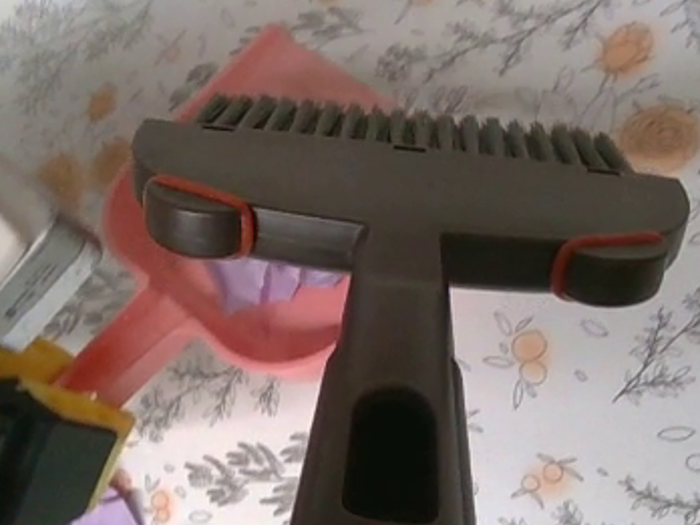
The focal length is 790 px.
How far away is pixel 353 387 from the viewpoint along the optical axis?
11.6 cm

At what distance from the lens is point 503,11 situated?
1.075 ft

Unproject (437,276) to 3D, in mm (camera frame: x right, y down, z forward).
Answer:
(17, 3, 155)

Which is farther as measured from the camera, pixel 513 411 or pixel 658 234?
pixel 513 411

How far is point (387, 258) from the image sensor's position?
0.528ft

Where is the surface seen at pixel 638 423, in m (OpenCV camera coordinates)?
(0.100, 0.056, 0.268)

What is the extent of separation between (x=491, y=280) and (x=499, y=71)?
0.546ft

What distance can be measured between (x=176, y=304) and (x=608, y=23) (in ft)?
0.65

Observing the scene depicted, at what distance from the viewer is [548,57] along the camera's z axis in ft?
1.03

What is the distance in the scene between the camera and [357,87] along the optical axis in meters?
0.35

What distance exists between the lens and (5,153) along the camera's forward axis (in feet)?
1.45

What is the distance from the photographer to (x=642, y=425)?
26.7 cm

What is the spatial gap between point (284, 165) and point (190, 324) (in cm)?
11.2

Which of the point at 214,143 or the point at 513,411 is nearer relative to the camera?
the point at 214,143

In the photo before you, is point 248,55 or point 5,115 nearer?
point 248,55

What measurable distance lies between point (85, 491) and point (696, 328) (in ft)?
0.71

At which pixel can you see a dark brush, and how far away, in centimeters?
(403,188), 19.3 centimeters

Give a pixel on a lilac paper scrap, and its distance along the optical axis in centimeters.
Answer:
[252,278], 30.4 centimeters

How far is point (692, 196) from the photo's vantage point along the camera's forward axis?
0.28 m

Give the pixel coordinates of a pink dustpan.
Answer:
(145, 310)
